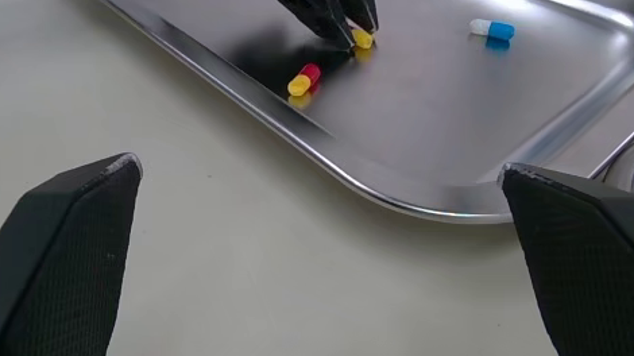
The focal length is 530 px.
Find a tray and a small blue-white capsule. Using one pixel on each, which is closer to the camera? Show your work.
Tray: pixel (418, 120), depth ≈ 20.4 cm
Small blue-white capsule: pixel (495, 30), depth ≈ 24.3 cm
Compare the depths: 20.4 < 24.3
Answer: tray
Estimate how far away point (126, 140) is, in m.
0.204
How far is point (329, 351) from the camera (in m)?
0.135
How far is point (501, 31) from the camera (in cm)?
24.1
